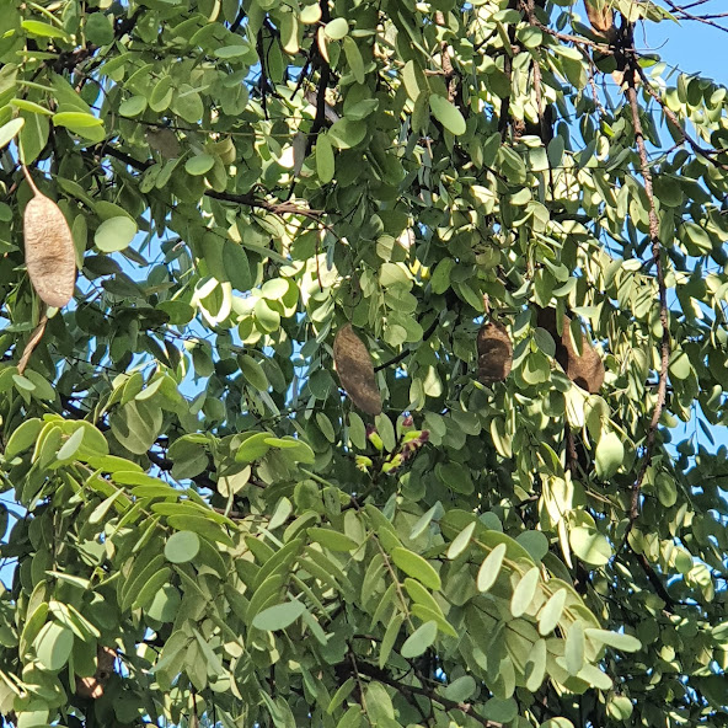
Give an estimate of the overall length of the green leaf at x=614, y=640.
Options: 0.02m | 0.04m | 0.09m | 0.19m
0.04m
How wide do my fingers need to spread to hold the hanging seed pod at x=48, y=249?
Options: 0.02m | 0.03m
0.03m
How long is the hanging seed pod at x=48, y=249, measured along its longest visible side?
Options: 0.10m | 0.16m
0.10m
Which is farther out, the hanging seed pod at x=48, y=249 or the tree branch at x=662, y=290?
Options: the tree branch | the hanging seed pod
the tree branch
Compared to 0.018m, is the tree branch at x=662, y=290 wider?
Options: Yes | No
No
